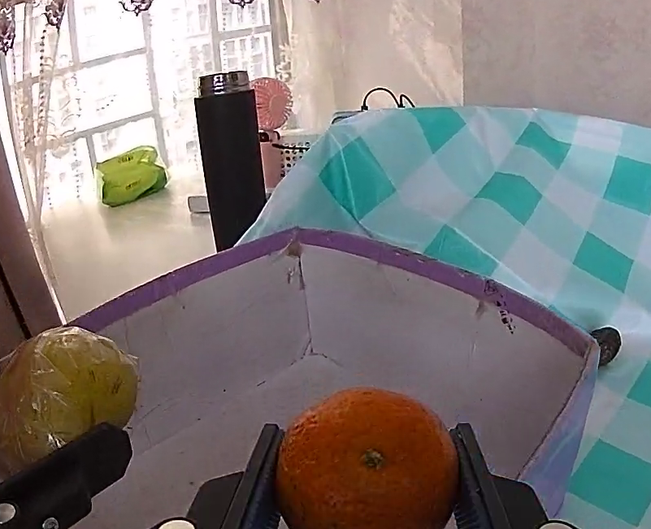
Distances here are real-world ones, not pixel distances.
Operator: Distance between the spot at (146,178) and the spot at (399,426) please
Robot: 35.2 inches
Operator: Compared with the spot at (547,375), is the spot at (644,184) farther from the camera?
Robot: Yes
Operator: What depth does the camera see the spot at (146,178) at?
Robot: 35.2 inches
